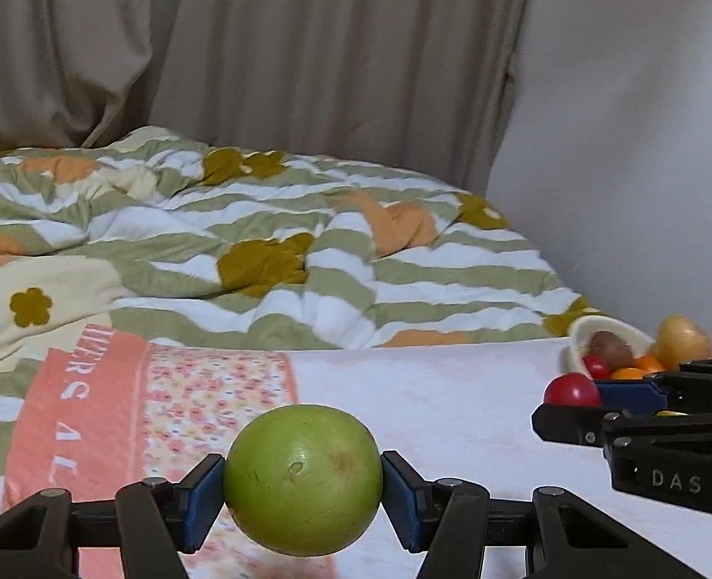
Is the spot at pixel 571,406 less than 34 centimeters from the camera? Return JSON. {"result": true}
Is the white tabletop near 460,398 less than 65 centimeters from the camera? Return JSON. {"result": true}
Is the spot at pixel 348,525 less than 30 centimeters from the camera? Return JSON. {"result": true}
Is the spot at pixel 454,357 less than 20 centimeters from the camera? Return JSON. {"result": false}
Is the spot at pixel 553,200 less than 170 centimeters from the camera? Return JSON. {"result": true}
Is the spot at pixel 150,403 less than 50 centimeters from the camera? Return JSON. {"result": true}
